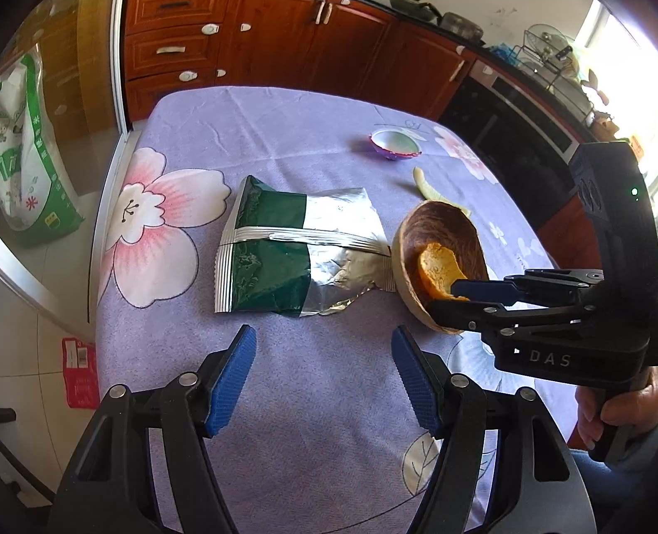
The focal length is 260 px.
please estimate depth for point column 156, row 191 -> I'd say 16.3 cm.
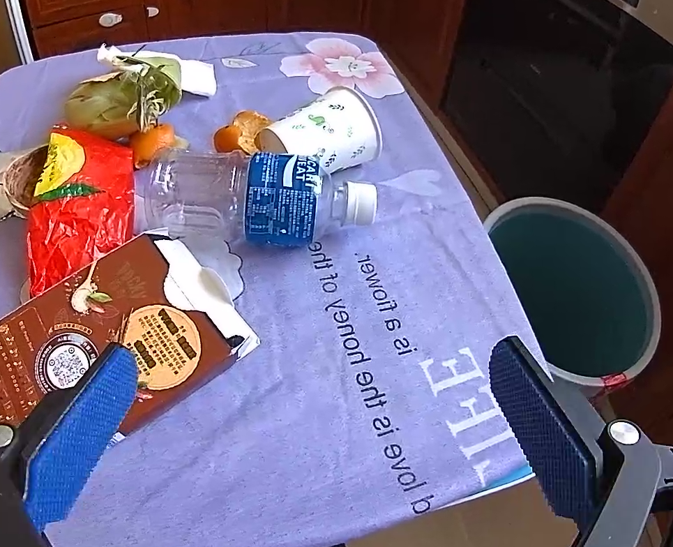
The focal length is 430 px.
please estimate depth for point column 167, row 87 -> I'd say 29.7 cm.
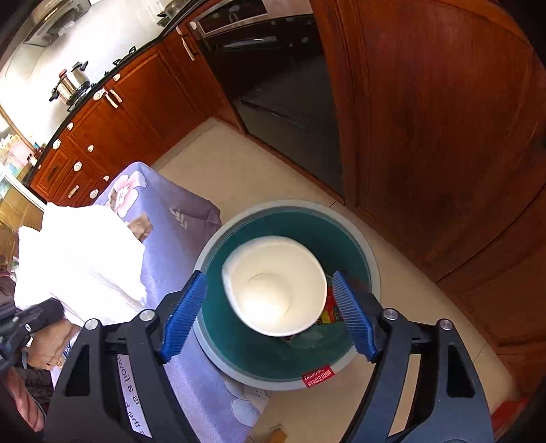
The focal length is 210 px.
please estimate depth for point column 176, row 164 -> I'd say 120.6 cm.
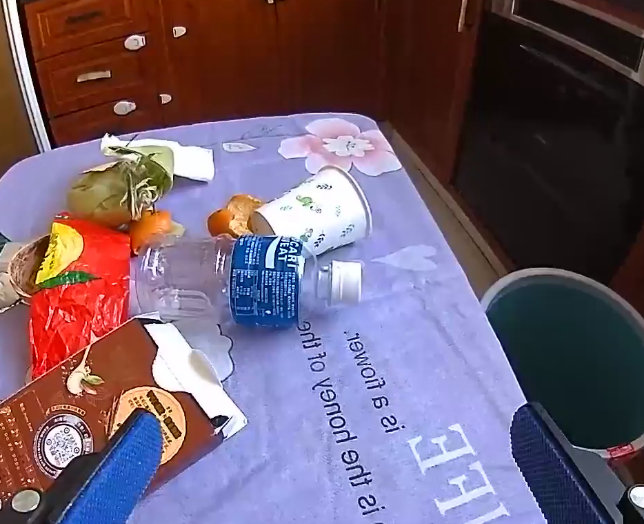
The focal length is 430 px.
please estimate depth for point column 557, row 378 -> I'd say 48.9 cm.
